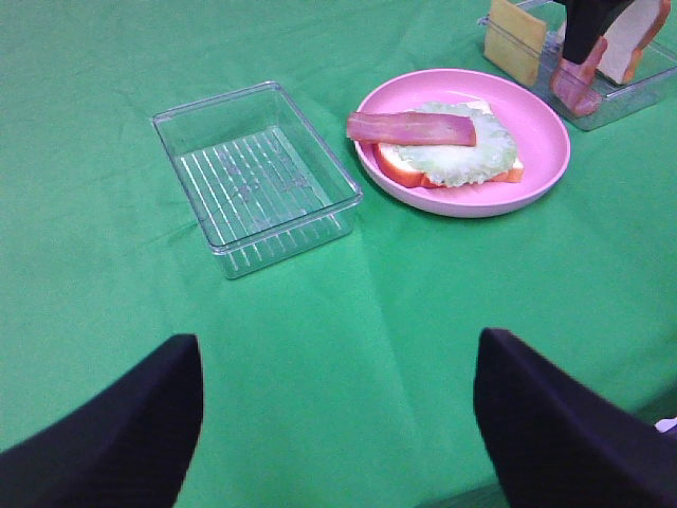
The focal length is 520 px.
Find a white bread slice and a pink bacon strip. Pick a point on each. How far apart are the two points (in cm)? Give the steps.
White bread slice: at (642, 18), depth ≈ 56.9 cm
Pink bacon strip: at (409, 127), depth ≈ 51.0 cm
Difference across the image ≈ 28.9 cm
Depth difference = 56.9 - 51.0 = 5.9 cm
Distance = √(difference across the image² + depth difference²) = √(28.9² + 5.9²) = 29.5 cm
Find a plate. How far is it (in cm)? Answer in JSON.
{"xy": [540, 132], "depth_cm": 53.8}
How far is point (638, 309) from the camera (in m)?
0.418
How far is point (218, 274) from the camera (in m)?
0.438
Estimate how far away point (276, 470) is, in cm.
33.8
